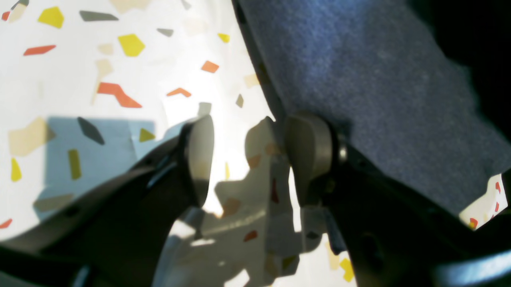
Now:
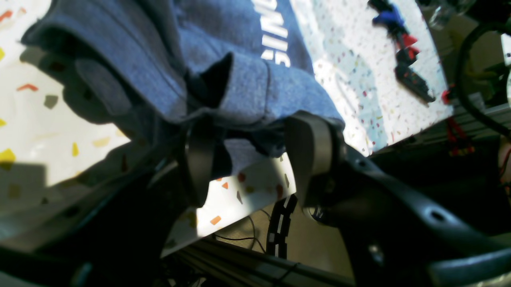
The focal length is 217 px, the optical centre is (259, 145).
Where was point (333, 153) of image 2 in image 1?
on the gripper
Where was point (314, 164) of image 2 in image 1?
on the gripper
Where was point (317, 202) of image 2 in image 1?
on the gripper
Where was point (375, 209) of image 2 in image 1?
on the gripper
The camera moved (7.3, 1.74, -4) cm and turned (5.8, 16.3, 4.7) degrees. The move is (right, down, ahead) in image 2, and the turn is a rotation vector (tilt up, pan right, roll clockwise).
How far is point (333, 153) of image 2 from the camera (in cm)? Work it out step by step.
In image 1: it moves with the camera, so can't triangulate
Estimated depth ≈ 8.2 cm
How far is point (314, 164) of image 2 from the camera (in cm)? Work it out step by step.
In image 1: it moves with the camera, so can't triangulate
Estimated depth ≈ 8.2 cm
